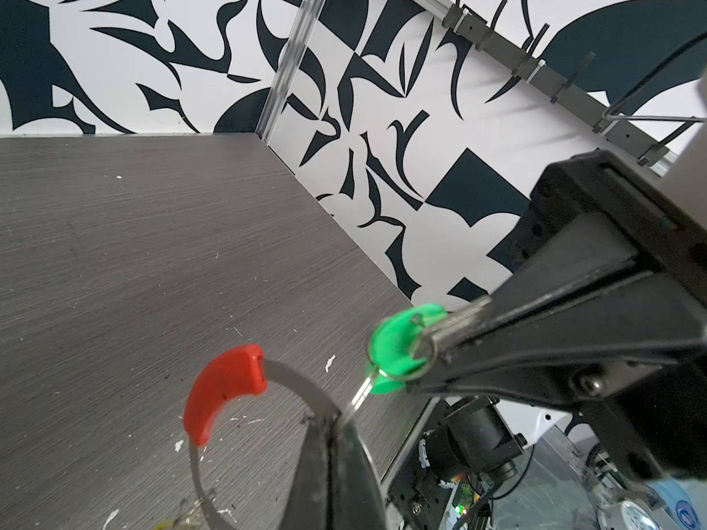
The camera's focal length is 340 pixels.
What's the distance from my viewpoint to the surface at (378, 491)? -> 0.080 metres.
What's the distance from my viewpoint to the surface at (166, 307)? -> 0.444 metres.
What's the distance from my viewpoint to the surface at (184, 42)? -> 0.604 metres.
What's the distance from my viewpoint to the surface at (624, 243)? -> 0.112 metres.
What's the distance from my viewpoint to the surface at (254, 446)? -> 0.400 metres.
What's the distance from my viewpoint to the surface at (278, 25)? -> 0.732 metres.
